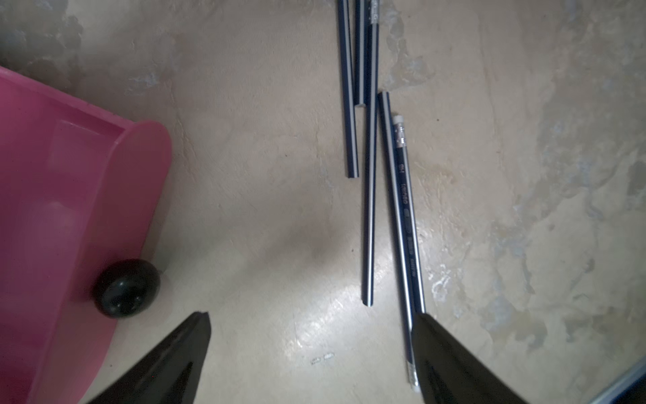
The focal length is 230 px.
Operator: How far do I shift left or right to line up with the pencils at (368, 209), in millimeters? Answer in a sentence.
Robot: Relative to the jaws, the side-to-side position of the pencils at (368, 209) is 35 mm right.
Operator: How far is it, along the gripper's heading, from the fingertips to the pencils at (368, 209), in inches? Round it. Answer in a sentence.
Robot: To be level with the pencils at (368, 209), the gripper must still advance 3 in.
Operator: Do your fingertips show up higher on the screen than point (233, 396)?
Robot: Yes.
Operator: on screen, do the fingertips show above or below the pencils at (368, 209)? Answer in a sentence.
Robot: In the photo, the fingertips are below the pencils at (368, 209).
